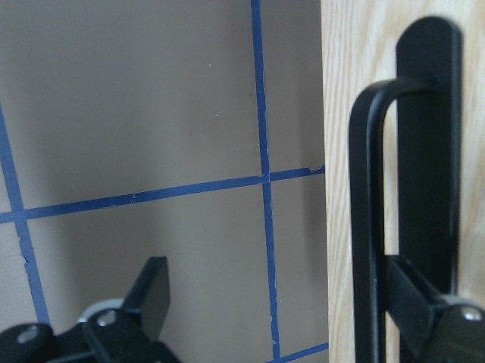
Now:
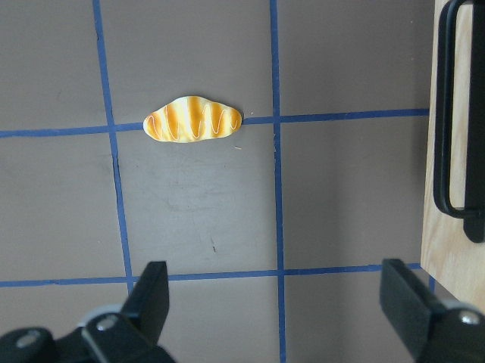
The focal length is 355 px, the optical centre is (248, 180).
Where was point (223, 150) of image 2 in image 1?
out of view
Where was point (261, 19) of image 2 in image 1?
out of view
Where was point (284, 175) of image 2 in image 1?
[48, 295]
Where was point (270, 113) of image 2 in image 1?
[7, 208]
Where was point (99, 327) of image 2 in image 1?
on the gripper
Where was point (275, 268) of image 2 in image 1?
out of view
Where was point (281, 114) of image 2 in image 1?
[27, 207]
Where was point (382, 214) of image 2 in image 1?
[205, 318]
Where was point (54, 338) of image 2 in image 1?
on the gripper
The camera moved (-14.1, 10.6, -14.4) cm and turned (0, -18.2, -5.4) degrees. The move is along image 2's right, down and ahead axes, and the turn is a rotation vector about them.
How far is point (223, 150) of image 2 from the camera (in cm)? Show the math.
In image 1: out of view, so can't triangulate
Estimated depth ≈ 52.4 cm
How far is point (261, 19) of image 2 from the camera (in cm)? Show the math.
In image 1: out of view, so can't triangulate
Estimated depth ≈ 48.6 cm
